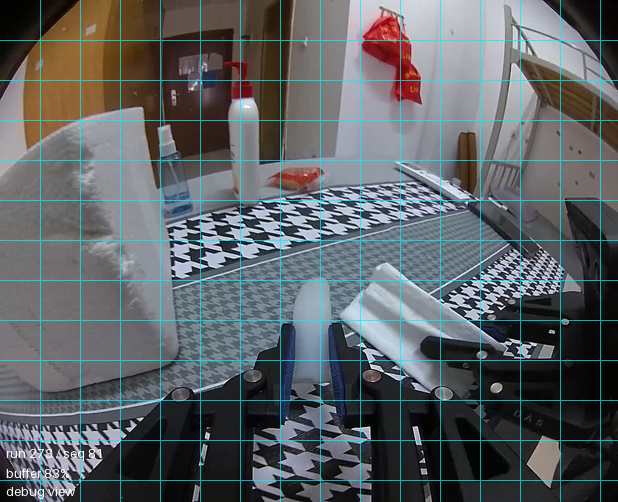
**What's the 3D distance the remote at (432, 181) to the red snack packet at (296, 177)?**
Roughly 0.279 m.

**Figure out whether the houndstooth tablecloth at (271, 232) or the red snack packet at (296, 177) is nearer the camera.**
The houndstooth tablecloth.

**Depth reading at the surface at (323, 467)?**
About 0.102 m from the camera.

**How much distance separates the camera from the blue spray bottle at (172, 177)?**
Estimated at 0.260 m.

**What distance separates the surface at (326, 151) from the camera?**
It's about 1.392 m away.

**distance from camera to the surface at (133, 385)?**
Somewhere near 0.122 m.

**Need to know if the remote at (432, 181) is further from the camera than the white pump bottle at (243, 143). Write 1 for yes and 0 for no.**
1

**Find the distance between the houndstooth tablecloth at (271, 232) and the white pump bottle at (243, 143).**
Roughly 0.117 m in a straight line.

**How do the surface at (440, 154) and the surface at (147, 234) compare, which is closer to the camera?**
The surface at (147, 234) sits closer.

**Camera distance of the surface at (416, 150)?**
About 1.541 m.

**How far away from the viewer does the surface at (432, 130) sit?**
Maybe 1.469 m.

